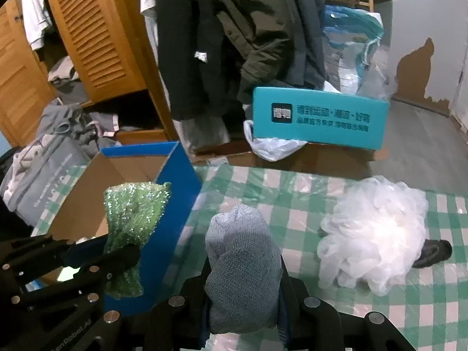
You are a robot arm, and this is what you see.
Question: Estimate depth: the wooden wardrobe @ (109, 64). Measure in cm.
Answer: 58.0

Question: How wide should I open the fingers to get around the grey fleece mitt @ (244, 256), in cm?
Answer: 3.1

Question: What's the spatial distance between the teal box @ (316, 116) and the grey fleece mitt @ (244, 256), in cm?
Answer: 48.3

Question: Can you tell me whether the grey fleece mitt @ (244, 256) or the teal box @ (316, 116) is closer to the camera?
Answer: grey fleece mitt

